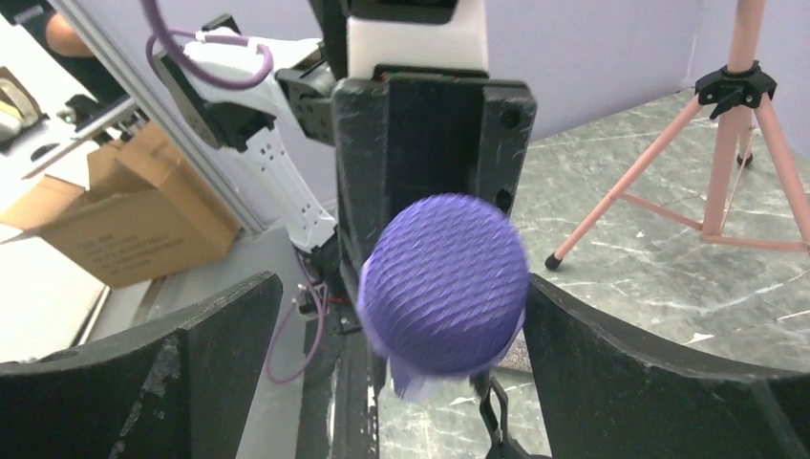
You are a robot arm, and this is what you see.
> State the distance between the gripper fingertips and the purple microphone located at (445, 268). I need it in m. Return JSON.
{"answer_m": 0.045}
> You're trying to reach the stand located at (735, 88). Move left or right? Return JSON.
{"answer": "right"}
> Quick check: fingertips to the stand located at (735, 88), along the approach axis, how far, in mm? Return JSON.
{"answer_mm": 268}
